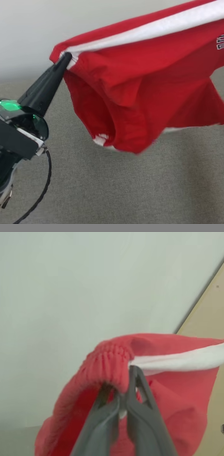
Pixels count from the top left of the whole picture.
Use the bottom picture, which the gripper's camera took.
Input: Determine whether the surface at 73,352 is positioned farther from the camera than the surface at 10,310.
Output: Yes.
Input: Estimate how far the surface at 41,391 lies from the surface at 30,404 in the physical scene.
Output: 0.056m.
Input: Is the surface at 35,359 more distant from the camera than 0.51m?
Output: Yes.
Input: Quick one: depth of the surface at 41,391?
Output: 0.824m.
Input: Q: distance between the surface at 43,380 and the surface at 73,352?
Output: 0.141m.
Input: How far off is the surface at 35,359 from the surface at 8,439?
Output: 0.309m.
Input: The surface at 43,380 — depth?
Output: 0.812m.
